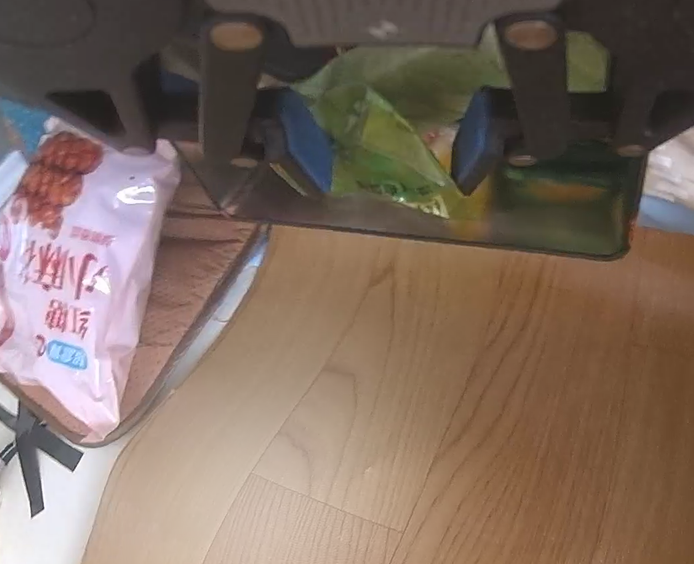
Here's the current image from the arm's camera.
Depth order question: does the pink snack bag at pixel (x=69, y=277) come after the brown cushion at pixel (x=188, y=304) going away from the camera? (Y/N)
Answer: N.
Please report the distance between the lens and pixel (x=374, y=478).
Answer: About 23.7 cm.
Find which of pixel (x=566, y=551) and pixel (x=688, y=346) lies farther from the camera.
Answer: Pixel (x=688, y=346).
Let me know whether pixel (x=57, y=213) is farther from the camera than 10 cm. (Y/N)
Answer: Y.
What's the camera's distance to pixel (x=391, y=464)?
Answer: About 24.1 cm.
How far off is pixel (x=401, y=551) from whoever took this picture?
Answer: About 20.7 cm.
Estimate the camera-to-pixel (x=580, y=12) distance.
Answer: About 5.0 cm.
